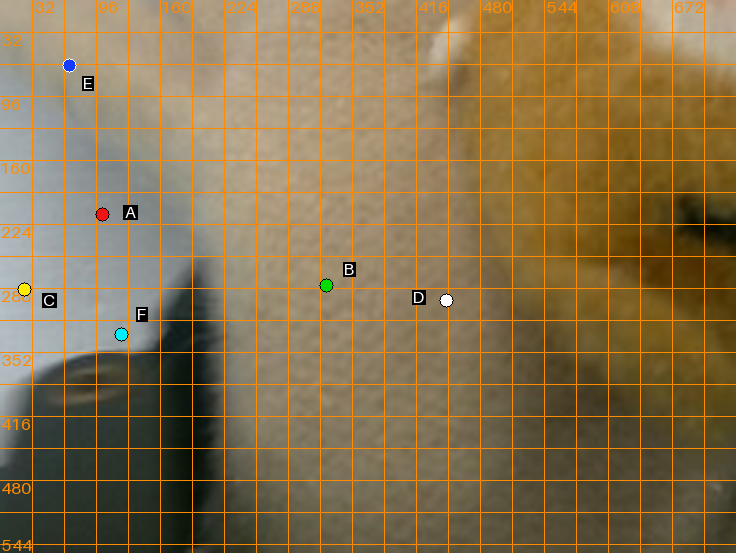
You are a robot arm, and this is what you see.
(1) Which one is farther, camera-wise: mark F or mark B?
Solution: mark F
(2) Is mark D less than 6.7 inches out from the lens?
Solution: yes
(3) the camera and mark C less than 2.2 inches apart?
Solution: no
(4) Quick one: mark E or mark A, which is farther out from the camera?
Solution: mark A
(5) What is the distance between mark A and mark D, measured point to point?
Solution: ~2.5 inches
